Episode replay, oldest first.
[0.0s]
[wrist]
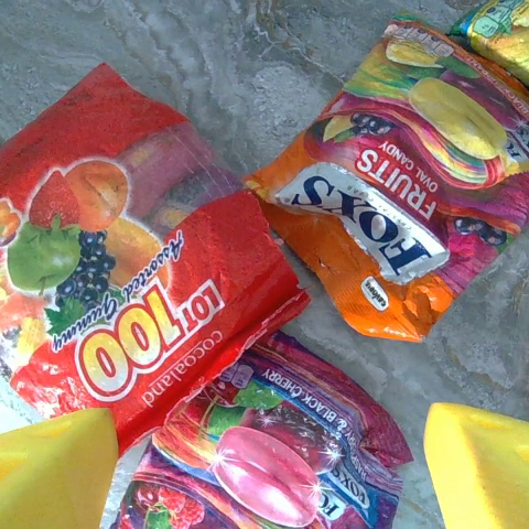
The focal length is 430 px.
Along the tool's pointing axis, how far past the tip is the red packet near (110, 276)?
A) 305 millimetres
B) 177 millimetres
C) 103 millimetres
C

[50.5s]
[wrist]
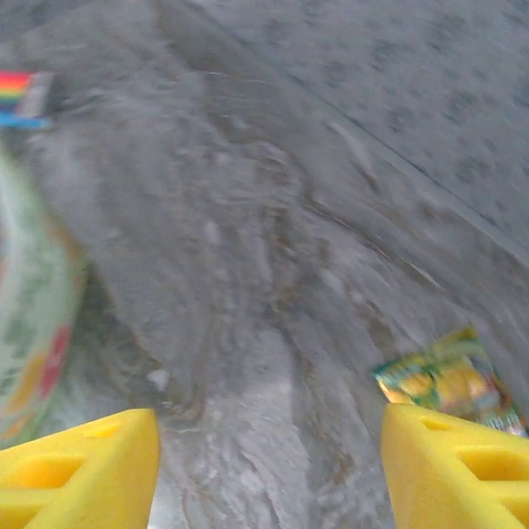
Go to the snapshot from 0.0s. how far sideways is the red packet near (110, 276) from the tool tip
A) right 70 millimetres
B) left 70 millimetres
B

